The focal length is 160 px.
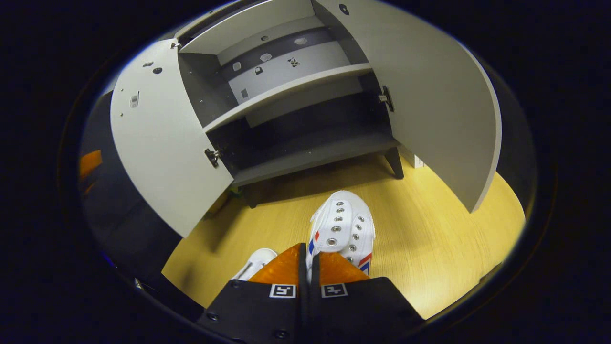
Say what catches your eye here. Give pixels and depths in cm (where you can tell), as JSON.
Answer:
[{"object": "bottom shelf", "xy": [315, 153], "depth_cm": 38.0}, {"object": "wooden floor", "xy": [430, 248]}, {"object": "white shoe", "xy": [343, 229], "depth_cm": 12.7}]

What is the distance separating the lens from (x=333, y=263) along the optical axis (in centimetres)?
9.5

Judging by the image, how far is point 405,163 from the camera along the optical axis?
1.316 ft

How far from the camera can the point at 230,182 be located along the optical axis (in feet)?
1.344

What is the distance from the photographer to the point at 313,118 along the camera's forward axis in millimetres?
544

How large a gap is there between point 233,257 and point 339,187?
0.360 metres

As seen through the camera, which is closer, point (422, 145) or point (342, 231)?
point (342, 231)

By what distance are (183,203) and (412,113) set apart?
46.8cm

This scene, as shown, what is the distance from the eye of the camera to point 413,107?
0.159 meters

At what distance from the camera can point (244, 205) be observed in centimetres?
50.1

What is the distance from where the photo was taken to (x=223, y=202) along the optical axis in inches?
20.79

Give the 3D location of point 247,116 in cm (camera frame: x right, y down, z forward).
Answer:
(-24.2, -27.8, 55.9)

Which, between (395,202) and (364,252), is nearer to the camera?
(364,252)

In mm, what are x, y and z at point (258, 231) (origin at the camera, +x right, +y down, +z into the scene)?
(-127, 169, 367)

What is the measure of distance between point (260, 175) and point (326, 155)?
17.6cm

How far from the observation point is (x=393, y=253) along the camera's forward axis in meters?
0.203

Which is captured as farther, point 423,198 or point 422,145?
point 423,198

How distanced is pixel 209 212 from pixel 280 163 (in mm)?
373
